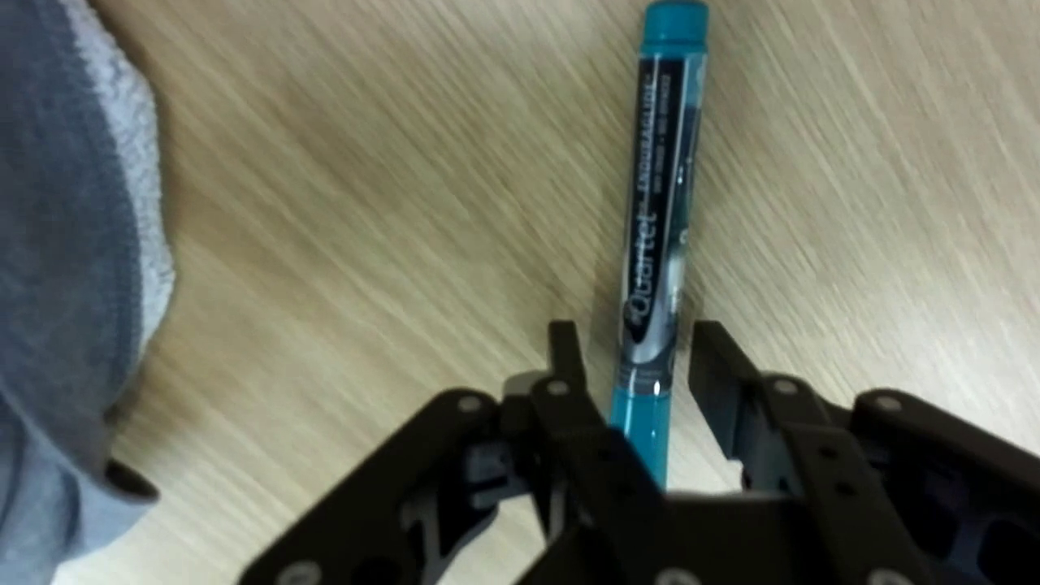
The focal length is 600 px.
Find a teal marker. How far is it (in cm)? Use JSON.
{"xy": [663, 212], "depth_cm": 14.2}
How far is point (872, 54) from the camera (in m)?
0.14
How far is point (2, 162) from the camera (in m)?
0.12
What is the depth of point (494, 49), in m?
0.14
